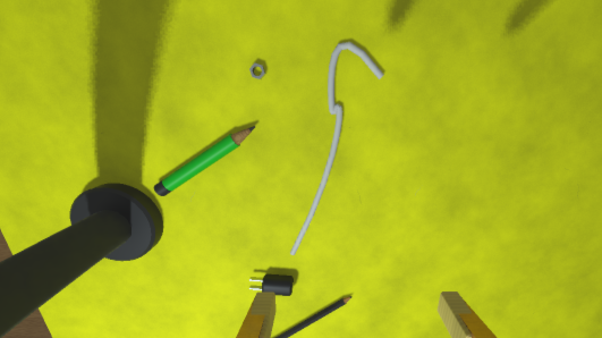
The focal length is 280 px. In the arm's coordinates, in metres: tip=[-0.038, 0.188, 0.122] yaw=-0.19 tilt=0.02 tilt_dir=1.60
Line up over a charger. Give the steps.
Charger: pixel (274, 284)
Where the gripper would land: (337, 182)
Gap right in the picture ≈ -0.073 m
Gap up in the picture ≈ -0.123 m
Picture right, in the arm's axes = (cos(yaw), sin(yaw)) = (cos(-0.19), sin(-0.19)) = (0.982, -0.189)
Picture up, in the arm's axes = (-sin(yaw), cos(yaw)) = (0.189, 0.982)
Move = gap right × picture right + gap up × picture up = -0.073 × (0.982, -0.189) + (-0.123) × (0.189, 0.982) = (-0.095, -0.107) m
Goal = tip + move = (-0.038, 0.188) + (-0.095, -0.107) = (-0.133, 0.081) m
Length of the move = √((-0.095)² + (-0.107)²) = 0.143 m
Already lined up (within 0.02 m)? 0.143 ≥ 0.02, so no
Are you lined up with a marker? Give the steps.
Marker: pixel (201, 162)
Where the gripper would land: (337, 182)
Gap right in the picture ≈ -0.144 m
Gap up in the picture ≈ 0.023 m
Picture right, in the arm's axes = (cos(yaw), sin(yaw)) = (cos(-0.19), sin(-0.19)) = (0.982, -0.189)
Picture up, in the arm's axes = (-sin(yaw), cos(yaw)) = (0.189, 0.982)
Move = gap right × picture right + gap up × picture up = -0.144 × (0.982, -0.189) + 0.023 × (0.189, 0.982) = (-0.137, 0.050) m
Goal = tip + move = (-0.038, 0.188) + (-0.137, 0.050) = (-0.175, 0.238) m
Length of the move = √((-0.137)² + 0.050²) = 0.146 m
Lined up (within 0.02 m)? 0.146 ≥ 0.02, so no
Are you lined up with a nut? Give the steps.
Nut: pixel (252, 70)
Where the gripper would land: (337, 182)
Gap right in the picture ≈ -0.087 m
Gap up in the picture ≈ 0.113 m
Picture right, in the arm's axes = (cos(yaw), sin(yaw)) = (cos(-0.19), sin(-0.19)) = (0.982, -0.189)
Picture up, in the arm's axes = (-sin(yaw), cos(yaw)) = (0.189, 0.982)
Move = gap right × picture right + gap up × picture up = -0.087 × (0.982, -0.189) + 0.113 × (0.189, 0.982) = (-0.064, 0.127) m
Goal = tip + move = (-0.038, 0.188) + (-0.064, 0.127) = (-0.102, 0.315) m
Length of the move = √((-0.064)² + 0.127²) = 0.142 m
Lined up (within 0.02 m)? 0.142 ≥ 0.02, so no
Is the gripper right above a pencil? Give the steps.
Pencil: pixel (308, 321)
Where the gripper would land: (337, 182)
Gap right in the picture ≈ -0.032 m
Gap up in the picture ≈ -0.193 m
Picture right, in the arm's axes = (cos(yaw), sin(yaw)) = (cos(-0.19), sin(-0.19)) = (0.982, -0.189)
Picture up, in the arm's axes = (-sin(yaw), cos(yaw)) = (0.189, 0.982)
Move = gap right × picture right + gap up × picture up = -0.032 × (0.982, -0.189) + (-0.193) × (0.189, 0.982) = (-0.068, -0.183) m
Goal = tip + move = (-0.038, 0.188) + (-0.068, -0.183) = (-0.106, 0.005) m
Length of the move = √((-0.068)² + (-0.183)²) = 0.195 m
Lined up (within 0.02 m)? 0.195 ≥ 0.02, so no
